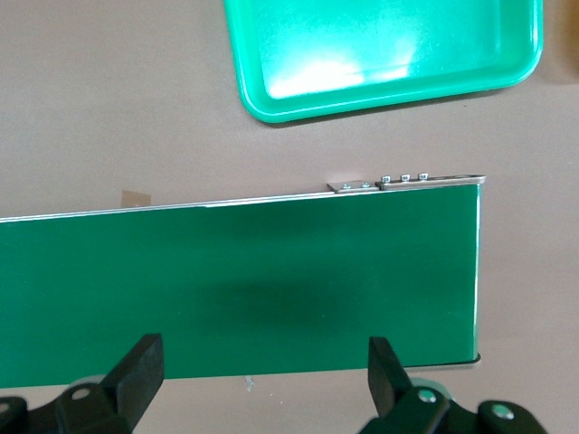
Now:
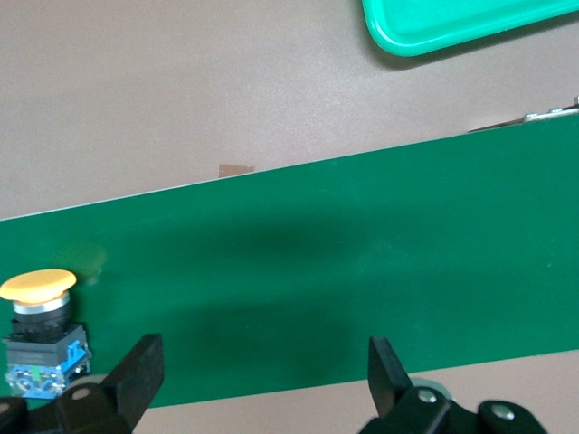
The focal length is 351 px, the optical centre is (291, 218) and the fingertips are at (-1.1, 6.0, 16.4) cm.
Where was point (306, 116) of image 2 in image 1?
[194, 157]
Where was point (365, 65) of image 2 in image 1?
[243, 122]
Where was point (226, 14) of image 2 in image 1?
[127, 67]
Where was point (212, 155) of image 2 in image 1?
[115, 182]
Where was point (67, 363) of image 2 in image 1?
out of view
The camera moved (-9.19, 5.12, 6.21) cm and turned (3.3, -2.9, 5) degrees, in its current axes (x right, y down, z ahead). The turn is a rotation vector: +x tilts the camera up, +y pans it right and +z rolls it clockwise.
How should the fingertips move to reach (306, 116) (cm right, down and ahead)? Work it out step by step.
In image 1: (194, 157)
Lens distortion: small
Corrected for the turn = (194, 157) rotated by (-3.3, 2.9, -5) degrees = (210, 186)
Disparity in x = 210 - 306 = -96 px
Pixels from centre = 210 - 291 = -81 px
Depth = (focal length · move right - pixels from centre · move ahead) / disparity = (351 · (-9.19) - (-81) · 6.21) / (-96) = (-3225.69 - (-503.01)) / (-96) = -2722.68 / (-96) = 28.4 cm
Right of the camera = (x - centre x) · depth / focal length = (306 - 291) · 28.4 / 351 = 1.2 cm
Down from the camera = (y - centre y) · depth / focal length = (116 - 218) · 28.4 / 351 = -8.3 cm
From the fingertips = (right, down, depth) - fingertips = (1.2, -8.3, 28.4) - (-1.1, 6.0, 16.4) = (2.3, -14.3, 12.0) cm
If I closed now, would that point be between the fingertips? no
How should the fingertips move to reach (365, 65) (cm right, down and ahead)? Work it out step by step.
In image 1: (243, 122)
Lens distortion: small
Corrected for the turn = (243, 122) rotated by (-3.3, 2.9, -5) degrees = (254, 148)
Disparity in x = 254 - 365 = -111 px
Pixels from centre = 254 - 291 = -37 px
Depth = (focal length · move right - pixels from centre · move ahead) / disparity = (351 · (-9.19) - (-37) · 6.21) / (-111) = (-3225.69 - (-229.77)) / (-111) = -2995.92 / (-111) = 27.0 cm
Right of the camera = (x - centre x) · depth / focal length = (365 - 291) · 27.0 / 351 = 5.7 cm
Down from the camera = (y - centre y) · depth / focal length = (65 - 218) · 27.0 / 351 = -11.8 cm
From the fingertips = (right, down, depth) - fingertips = (5.7, -11.8, 27.0) - (-1.1, 6.0, 16.4) = (6.8, -17.8, 10.6) cm
If I closed now, would that point be between the fingertips? no
